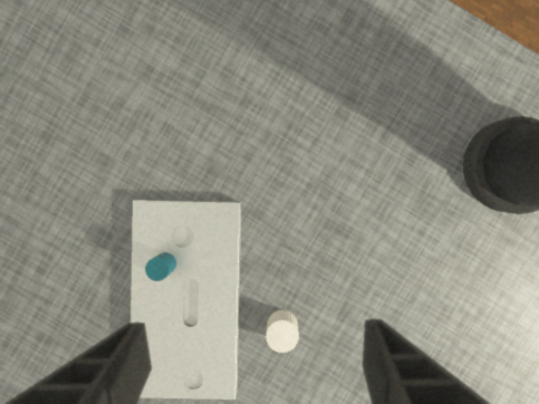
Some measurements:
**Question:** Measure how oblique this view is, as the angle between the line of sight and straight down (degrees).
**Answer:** Roughly 4°

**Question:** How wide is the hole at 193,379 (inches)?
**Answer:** Roughly 0.7 inches

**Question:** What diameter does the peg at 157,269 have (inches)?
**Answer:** Roughly 0.8 inches

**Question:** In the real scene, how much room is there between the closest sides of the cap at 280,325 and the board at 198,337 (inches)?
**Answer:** Roughly 1.1 inches

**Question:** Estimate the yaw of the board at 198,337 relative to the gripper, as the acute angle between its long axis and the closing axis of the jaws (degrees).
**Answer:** Roughly 88°

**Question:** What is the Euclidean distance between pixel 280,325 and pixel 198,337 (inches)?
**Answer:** Roughly 3.1 inches

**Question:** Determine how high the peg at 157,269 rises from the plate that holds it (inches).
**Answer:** Roughly 0.9 inches

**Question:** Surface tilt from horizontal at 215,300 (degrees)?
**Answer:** Roughly 0°

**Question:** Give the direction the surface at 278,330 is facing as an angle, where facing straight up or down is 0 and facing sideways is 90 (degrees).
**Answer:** Roughly 0°

